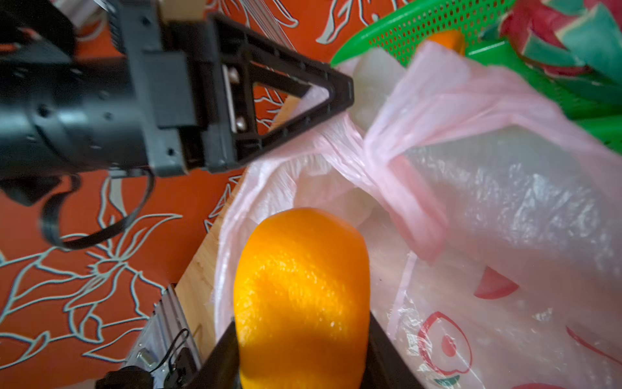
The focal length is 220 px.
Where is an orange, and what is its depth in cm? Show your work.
Location: (303, 289)
Opposite edges: (233, 298), (370, 298)
Size in the image = 370 − 233 = 137 px
Physical size ≈ 4.7 cm
Depth = focal length × physical size / size in the image = 220 × 4.7 / 137 = 7.5 cm
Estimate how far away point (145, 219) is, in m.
0.533
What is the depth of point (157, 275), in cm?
56.9
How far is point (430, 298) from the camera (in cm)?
23.4
